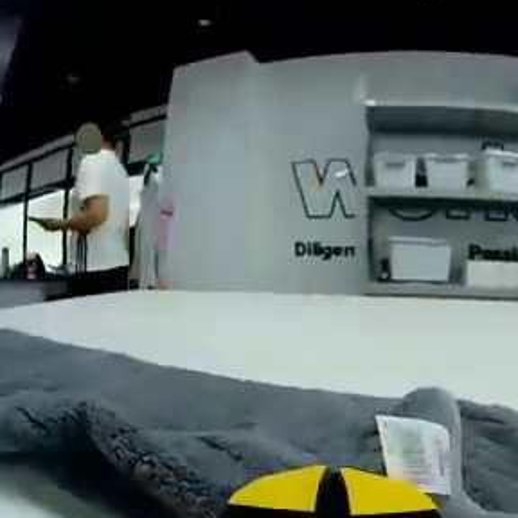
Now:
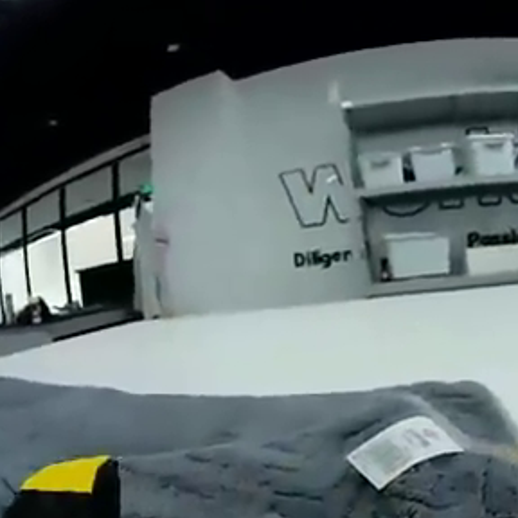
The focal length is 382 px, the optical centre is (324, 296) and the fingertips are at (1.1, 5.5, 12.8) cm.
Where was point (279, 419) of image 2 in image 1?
[299, 412]
